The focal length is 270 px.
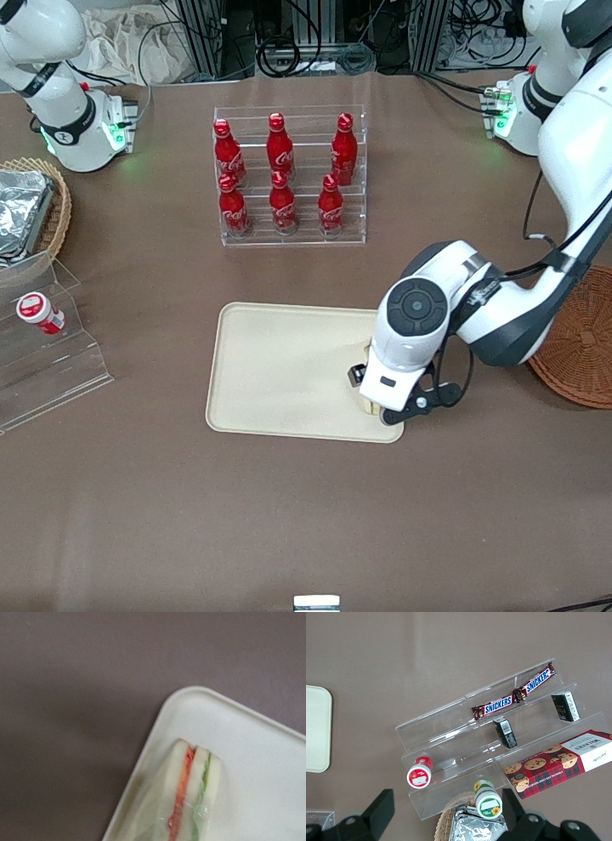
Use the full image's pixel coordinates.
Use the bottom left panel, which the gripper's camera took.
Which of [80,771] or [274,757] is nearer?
[274,757]

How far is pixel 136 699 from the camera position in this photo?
26.8cm

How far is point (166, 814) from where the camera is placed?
21.8cm

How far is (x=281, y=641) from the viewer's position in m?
0.248

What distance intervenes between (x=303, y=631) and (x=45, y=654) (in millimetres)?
245

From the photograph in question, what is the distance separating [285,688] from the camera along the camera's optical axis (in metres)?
0.250

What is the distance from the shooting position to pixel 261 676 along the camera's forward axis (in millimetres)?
252

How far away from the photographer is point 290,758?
0.836 ft

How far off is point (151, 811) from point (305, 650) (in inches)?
8.23

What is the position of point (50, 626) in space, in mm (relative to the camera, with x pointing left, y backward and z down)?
(95, -272, -93)

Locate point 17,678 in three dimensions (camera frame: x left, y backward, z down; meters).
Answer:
(0.130, -0.280, -0.046)

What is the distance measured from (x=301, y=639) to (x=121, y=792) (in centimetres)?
23.0

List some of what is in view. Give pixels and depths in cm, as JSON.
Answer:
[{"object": "sandwich", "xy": [180, 814], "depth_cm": 22.0}, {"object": "cream tray", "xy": [305, 820], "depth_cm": 25.8}]

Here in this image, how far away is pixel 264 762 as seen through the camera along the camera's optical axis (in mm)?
258

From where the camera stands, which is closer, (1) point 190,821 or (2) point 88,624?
(1) point 190,821

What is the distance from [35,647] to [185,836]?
222mm

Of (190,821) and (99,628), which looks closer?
(190,821)

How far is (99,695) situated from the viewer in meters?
0.272
